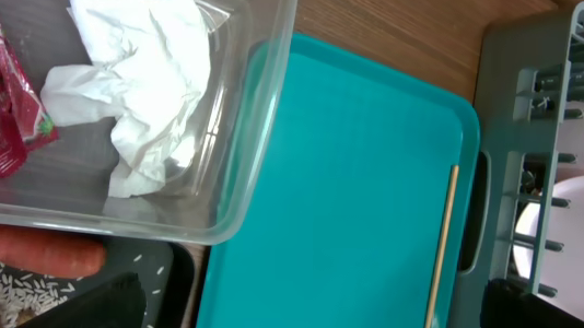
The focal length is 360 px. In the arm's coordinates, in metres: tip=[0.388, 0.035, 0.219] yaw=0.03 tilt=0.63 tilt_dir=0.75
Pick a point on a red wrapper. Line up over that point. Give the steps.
Red wrapper: at (8, 123)
Spot straight below the gripper: (182, 192)
Gap right in the image ≈ -0.104 m
Gap up in the image ≈ 0.052 m
Image right, in the arm's axes = (cos(yaw), sin(yaw)) = (cos(0.03), sin(0.03)) = (1.000, 0.030)
Image up, in the arm's axes = (-sin(yaw), cos(yaw)) = (-0.030, 1.000)
Move = gap right * image right + gap up * image up = -0.104 * (1.000, 0.030) + 0.052 * (-0.030, 1.000) = (-0.106, 0.049) m
Target = tip + move = (0.388, 0.035) + (-0.106, 0.049) = (0.282, 0.084) m
Length of the move = sqrt((-0.106)^2 + 0.049^2) = 0.117 m
Lined up before the move (within 0.02 m)? 0.117 >= 0.02, so no
